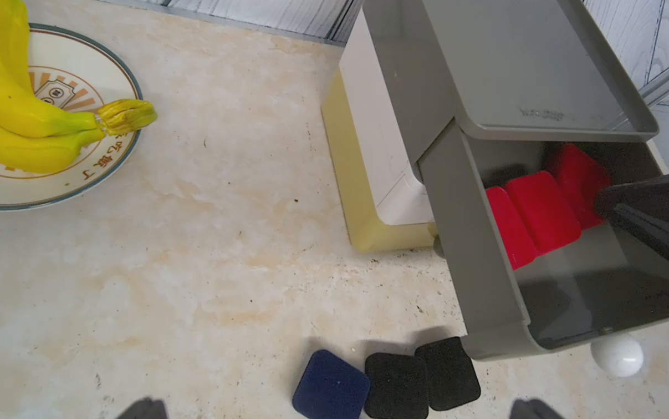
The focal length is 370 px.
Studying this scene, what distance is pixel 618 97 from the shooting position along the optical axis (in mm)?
310

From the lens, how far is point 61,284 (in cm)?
30.8

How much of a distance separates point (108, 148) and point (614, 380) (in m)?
0.620

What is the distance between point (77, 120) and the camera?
0.307m

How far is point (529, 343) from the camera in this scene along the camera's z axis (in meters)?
0.204

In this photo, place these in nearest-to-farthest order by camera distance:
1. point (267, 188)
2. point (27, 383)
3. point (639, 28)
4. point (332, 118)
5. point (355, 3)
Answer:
1. point (27, 383)
2. point (267, 188)
3. point (332, 118)
4. point (355, 3)
5. point (639, 28)

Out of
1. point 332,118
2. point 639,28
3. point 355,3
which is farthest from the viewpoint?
point 639,28

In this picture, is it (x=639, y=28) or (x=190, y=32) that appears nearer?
(x=190, y=32)

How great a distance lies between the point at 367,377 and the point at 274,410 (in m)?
0.088

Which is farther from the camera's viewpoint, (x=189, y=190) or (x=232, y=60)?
(x=232, y=60)

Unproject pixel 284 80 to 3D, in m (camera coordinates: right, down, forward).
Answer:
(-0.065, -0.158, 0.481)

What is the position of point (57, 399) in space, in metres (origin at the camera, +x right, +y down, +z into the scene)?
(-0.210, 0.134, 0.279)

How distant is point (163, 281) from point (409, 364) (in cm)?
24.4

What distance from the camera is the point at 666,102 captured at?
2.418 ft

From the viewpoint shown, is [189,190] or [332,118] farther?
[332,118]

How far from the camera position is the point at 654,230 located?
0.251m

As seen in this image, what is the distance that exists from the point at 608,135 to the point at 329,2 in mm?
381

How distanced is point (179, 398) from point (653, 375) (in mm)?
567

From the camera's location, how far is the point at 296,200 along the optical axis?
41.6cm

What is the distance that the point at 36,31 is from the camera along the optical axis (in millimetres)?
367

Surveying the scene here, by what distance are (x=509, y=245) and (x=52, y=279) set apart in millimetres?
363

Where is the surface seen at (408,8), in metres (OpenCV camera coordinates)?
(0.057, -0.146, 0.285)

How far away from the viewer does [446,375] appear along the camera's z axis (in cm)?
37.6
